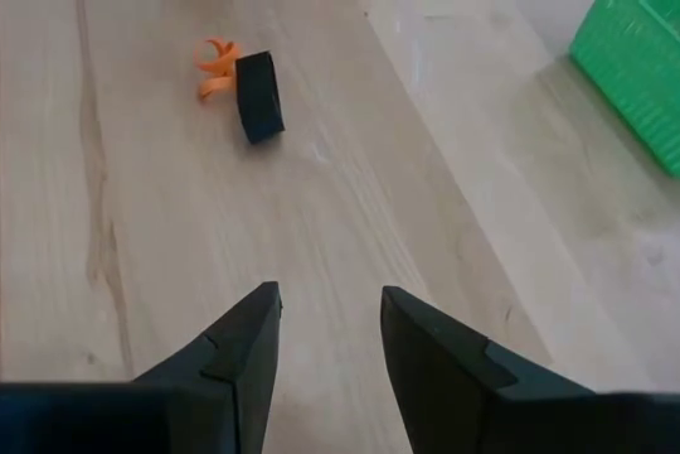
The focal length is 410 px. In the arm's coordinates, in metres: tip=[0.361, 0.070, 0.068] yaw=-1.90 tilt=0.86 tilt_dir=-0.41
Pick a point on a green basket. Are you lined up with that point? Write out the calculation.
Green basket: at (634, 48)
Going straight down, the gripper lands at: (303, 357)
Offset right in the picture ≈ 0.218 m
Offset up in the picture ≈ 0.198 m
Picture right, in the arm's axes = (cos(yaw), sin(yaw)) = (cos(-1.90), sin(-1.90)) = (-0.323, -0.946)
Picture up, in the arm's axes = (-sin(yaw), cos(yaw)) = (0.946, -0.323)
Move = offset right × picture right + offset up × picture up = 0.218 × (-0.323, -0.946) + 0.198 × (0.946, -0.323) = (0.117, -0.270) m
New position = tip + move = (0.361, 0.070) + (0.117, -0.270) = (0.478, -0.200) m
Length of the move = √(0.117² + (-0.270)²) = 0.294 m
Lined up (within 0.02 m)? 0.294 ≥ 0.02, so no
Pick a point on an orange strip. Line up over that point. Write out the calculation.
Orange strip: at (219, 67)
Going straight down, the gripper lands at: (303, 357)
Offset right in the picture ≈ -0.050 m
Offset up in the picture ≈ 0.157 m
Picture right, in the arm's axes = (cos(yaw), sin(yaw)) = (cos(-1.90), sin(-1.90)) = (-0.323, -0.946)
Picture up, in the arm's axes = (-sin(yaw), cos(yaw)) = (0.946, -0.323)
Move = offset right × picture right + offset up × picture up = -0.050 × (-0.323, -0.946) + 0.157 × (0.946, -0.323) = (0.165, -0.003) m
New position = tip + move = (0.361, 0.070) + (0.165, -0.003) = (0.526, 0.067) m
Length of the move = √(0.165² + (-0.003)²) = 0.165 m
Lined up already (within 0.02 m)? 0.165 ≥ 0.02, so no
